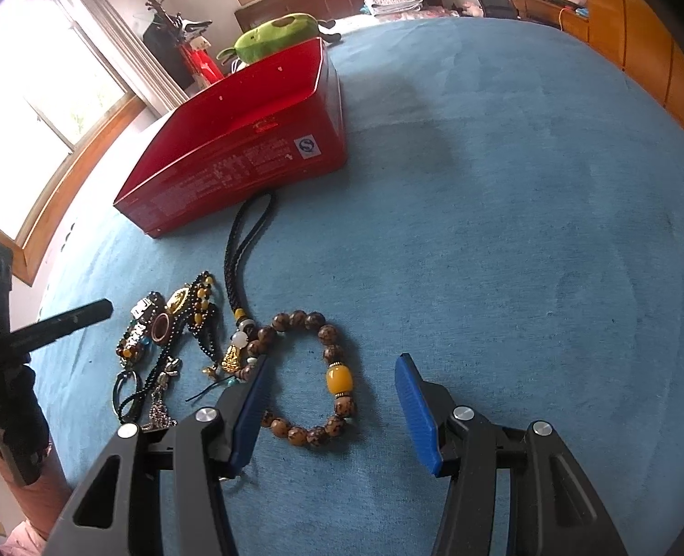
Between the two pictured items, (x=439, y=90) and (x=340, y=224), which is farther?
(x=439, y=90)

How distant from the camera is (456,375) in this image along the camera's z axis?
0.123 meters

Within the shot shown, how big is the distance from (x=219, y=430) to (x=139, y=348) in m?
0.193

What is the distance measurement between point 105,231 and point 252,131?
0.403 meters

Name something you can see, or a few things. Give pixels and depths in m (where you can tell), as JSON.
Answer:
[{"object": "green plush toy", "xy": [279, 33]}, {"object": "open red box", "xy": [242, 168], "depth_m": 0.205}, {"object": "window", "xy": [23, 90]}, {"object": "black braided cord", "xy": [238, 250]}, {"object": "bedspread", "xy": [517, 204], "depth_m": 0.153}, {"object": "brown bead bracelet", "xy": [329, 333]}]

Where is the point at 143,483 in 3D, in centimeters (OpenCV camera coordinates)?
(-5.2, 5.4, 4.5)

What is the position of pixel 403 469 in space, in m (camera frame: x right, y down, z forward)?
(0.030, 0.091, 0.110)

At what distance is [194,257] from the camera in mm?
224

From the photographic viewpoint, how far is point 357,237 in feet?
0.583

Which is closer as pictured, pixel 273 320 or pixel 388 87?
pixel 273 320

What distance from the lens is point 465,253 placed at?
0.492ft

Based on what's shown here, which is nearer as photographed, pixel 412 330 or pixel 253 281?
pixel 412 330

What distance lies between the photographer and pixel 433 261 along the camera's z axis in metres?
0.154

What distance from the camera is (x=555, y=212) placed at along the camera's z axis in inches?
5.54

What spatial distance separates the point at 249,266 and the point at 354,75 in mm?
295

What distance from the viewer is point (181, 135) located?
1.093 ft

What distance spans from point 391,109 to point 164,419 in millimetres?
334

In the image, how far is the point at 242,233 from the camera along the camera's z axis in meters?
0.216
